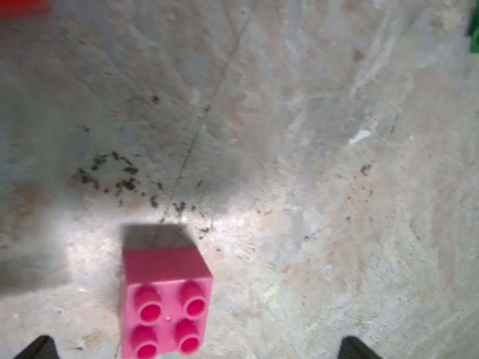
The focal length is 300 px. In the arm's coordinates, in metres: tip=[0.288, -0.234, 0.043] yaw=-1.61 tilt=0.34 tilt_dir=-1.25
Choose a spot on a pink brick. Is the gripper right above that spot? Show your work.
Pink brick: at (167, 310)
Spot straight below the gripper: (185, 313)
Gap right in the picture: about -0.006 m
Gap up in the picture: about 0.000 m
Picture right, in the arm's axes = (cos(yaw), sin(yaw)) = (cos(-1.61), sin(-1.61)) = (-0.039, -0.999)
Picture up, in the arm's axes = (-sin(yaw), cos(yaw)) = (0.999, -0.039)
Move = gap right * picture right + gap up * picture up = -0.006 * (-0.039, -0.999) + 0.000 * (0.999, -0.039) = (0.000, 0.006) m
Target = tip + move = (0.288, -0.234) + (0.000, 0.006) = (0.288, -0.228) m
Distance to move = sqrt(0.000^2 + 0.006^2) = 0.006 m
Lined up (within 0.02 m)? 0.006 < 0.02, so yes
